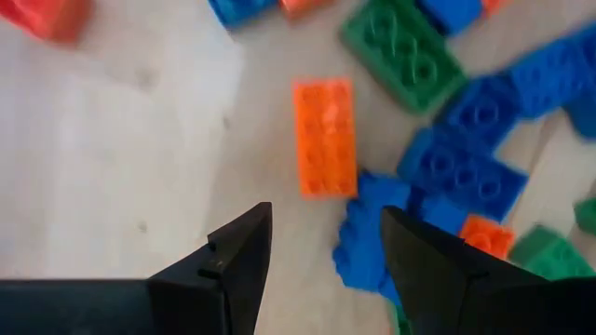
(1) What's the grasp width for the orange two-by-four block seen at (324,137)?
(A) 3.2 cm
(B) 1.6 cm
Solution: A
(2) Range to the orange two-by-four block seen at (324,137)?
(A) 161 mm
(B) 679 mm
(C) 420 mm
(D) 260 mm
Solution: A
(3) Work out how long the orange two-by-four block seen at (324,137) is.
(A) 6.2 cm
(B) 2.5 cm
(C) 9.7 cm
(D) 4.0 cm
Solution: A
